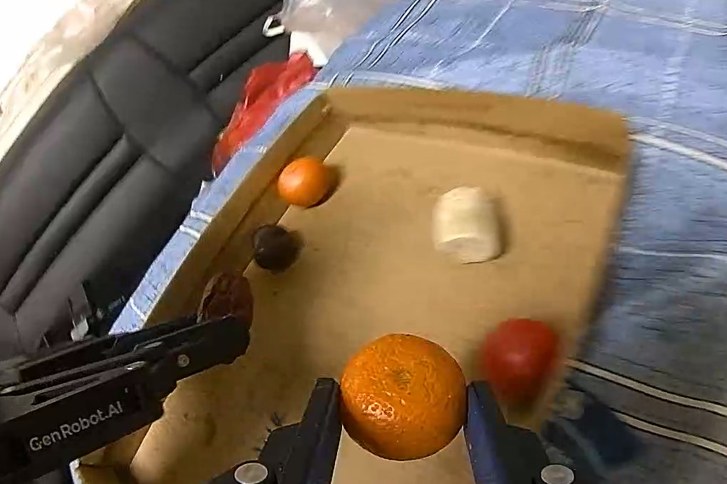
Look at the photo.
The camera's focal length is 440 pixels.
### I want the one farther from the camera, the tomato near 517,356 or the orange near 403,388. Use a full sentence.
Given the tomato near 517,356 and the orange near 403,388, the farther one from the lens is the tomato.

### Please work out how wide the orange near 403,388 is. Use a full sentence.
Side to side, the width of the orange near 403,388 is about 3.3 cm.

